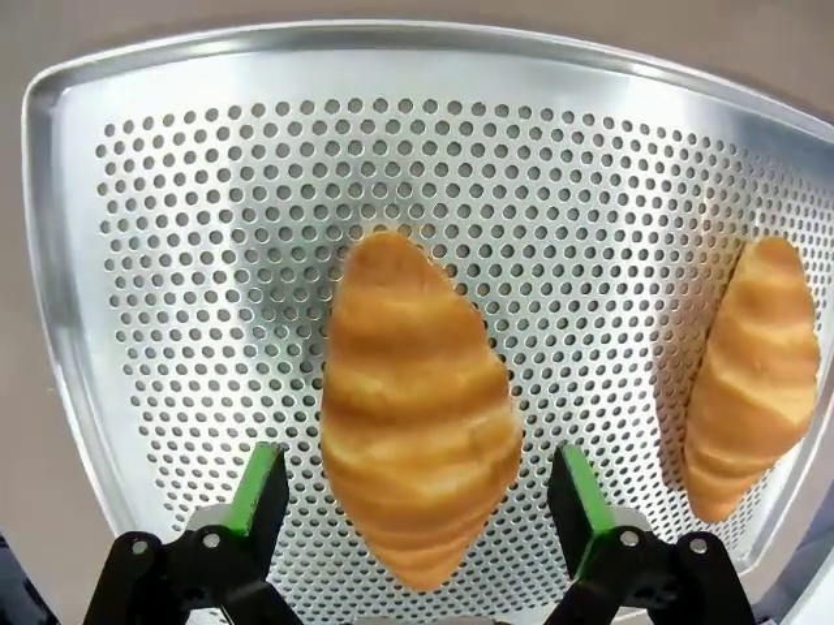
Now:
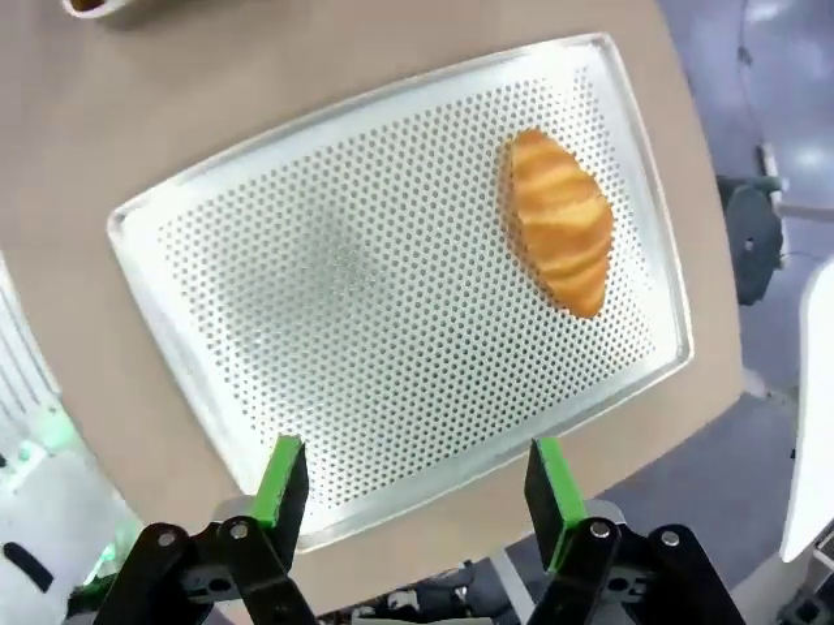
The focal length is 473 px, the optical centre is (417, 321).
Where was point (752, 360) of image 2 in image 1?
hidden
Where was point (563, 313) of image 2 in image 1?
[674, 496]
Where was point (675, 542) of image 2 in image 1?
on the gripper
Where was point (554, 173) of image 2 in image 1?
[799, 330]
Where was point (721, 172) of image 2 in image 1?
hidden
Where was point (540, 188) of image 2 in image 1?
[774, 341]
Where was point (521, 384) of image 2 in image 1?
hidden
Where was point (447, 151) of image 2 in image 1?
[661, 208]
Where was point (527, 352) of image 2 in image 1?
hidden
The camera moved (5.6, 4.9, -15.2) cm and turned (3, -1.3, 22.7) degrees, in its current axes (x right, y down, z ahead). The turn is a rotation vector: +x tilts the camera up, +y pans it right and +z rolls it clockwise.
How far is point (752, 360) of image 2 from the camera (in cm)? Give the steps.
Match in image 1: hidden, so can't triangulate
Estimated depth ≈ 158.9 cm
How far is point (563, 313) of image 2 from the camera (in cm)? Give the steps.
Match in image 1: (674, 496)
Lens distortion: too large to triangulate
Estimated depth ≈ 36.7 cm
